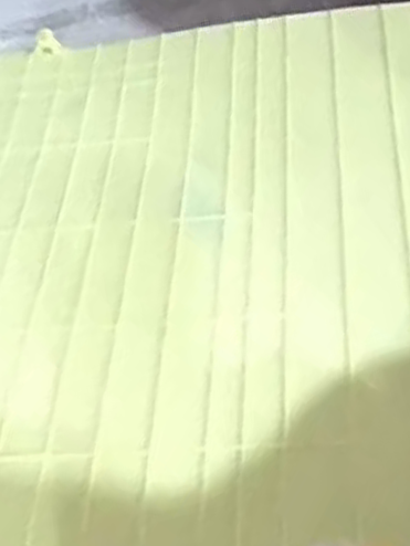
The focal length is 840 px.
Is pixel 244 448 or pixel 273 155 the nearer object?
pixel 244 448

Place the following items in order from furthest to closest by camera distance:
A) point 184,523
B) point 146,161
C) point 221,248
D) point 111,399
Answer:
1. point 146,161
2. point 221,248
3. point 111,399
4. point 184,523

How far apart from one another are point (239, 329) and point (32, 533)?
0.131 meters

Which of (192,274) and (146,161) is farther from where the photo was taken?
(146,161)

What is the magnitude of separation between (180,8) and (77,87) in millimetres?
1368

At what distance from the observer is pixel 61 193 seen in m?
0.513

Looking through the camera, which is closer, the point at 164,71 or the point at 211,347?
the point at 211,347

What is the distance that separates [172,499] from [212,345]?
7.9 centimetres

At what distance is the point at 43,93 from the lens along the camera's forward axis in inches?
22.63

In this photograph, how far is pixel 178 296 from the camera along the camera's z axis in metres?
0.453

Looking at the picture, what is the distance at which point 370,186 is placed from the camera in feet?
1.543

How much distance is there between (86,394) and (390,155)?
21.4 centimetres

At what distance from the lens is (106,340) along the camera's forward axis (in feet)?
1.465

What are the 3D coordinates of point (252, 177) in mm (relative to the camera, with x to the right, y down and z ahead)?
(28, -57, 494)

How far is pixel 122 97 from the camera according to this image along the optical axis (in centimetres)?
55.6

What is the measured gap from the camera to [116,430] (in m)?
0.414

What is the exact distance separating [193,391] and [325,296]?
0.083 m

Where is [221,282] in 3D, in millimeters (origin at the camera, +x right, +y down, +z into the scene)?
(9, 5, 455)

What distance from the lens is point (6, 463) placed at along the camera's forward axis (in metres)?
0.414

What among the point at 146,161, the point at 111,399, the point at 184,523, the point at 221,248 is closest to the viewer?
the point at 184,523

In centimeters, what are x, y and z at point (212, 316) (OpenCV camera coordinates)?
(0.4, 2.2, 44.3)

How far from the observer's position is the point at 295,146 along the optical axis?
503 millimetres

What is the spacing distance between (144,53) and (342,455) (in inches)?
12.50
